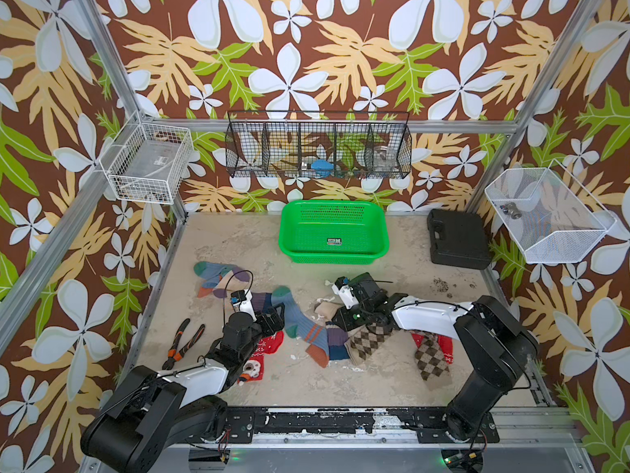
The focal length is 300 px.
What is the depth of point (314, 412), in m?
0.79
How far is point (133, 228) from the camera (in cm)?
94.4
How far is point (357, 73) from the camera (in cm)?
84.1
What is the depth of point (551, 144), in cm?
83.6
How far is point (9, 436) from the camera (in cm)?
53.6
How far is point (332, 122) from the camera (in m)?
0.92
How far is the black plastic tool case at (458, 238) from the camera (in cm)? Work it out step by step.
Edges: (429, 238), (488, 238)
Real size ≈ 20.5 cm
Apparent size = 488 - 429 = 59 px
Depth = focal length × real size / apparent size = 300 × 20.5 / 59 = 104.2 cm
